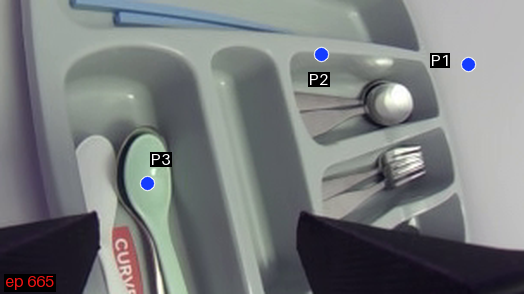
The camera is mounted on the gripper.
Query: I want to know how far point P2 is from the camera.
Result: Looking through the camera, point P2 is about 23 cm away.
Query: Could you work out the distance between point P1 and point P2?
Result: Straight-line distance, point P1 to point P2: 41 cm.
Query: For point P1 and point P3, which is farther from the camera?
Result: Between point P1 and point P3, the one lying at greater depth is point P1.
